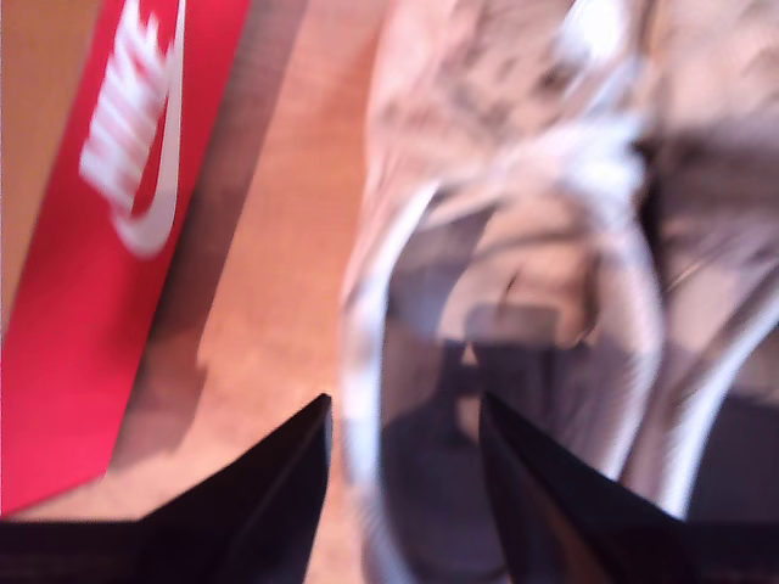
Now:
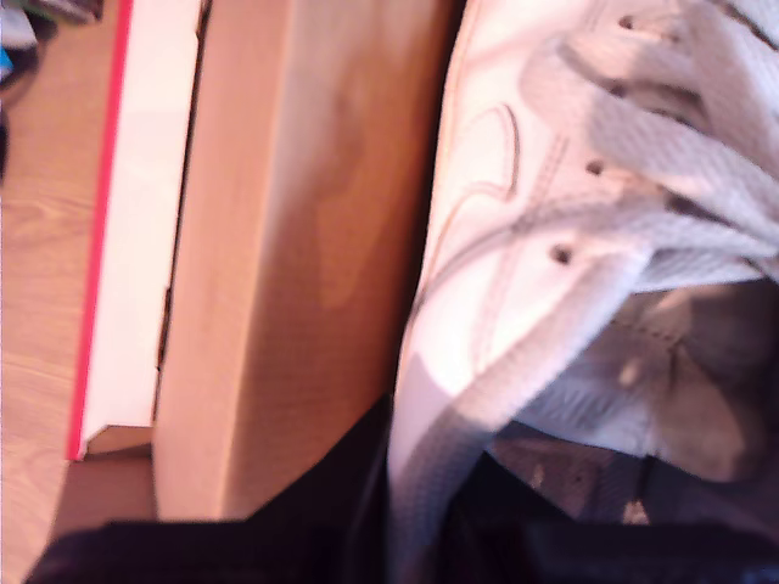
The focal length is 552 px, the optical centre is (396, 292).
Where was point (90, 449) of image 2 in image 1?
out of view
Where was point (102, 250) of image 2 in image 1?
out of view
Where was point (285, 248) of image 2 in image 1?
out of view
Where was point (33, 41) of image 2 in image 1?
out of view
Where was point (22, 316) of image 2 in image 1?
out of view
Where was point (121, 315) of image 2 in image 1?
out of view
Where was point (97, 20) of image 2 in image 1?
out of view
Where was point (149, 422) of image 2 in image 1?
out of view
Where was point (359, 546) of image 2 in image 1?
on the gripper
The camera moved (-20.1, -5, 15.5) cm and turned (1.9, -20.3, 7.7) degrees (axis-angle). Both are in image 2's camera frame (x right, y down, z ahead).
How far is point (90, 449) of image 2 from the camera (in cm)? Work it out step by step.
In image 1: out of view, so can't triangulate
Depth by eye ≈ 29.7 cm
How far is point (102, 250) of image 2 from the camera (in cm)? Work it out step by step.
In image 1: out of view, so can't triangulate
Depth by eye ≈ 29.6 cm
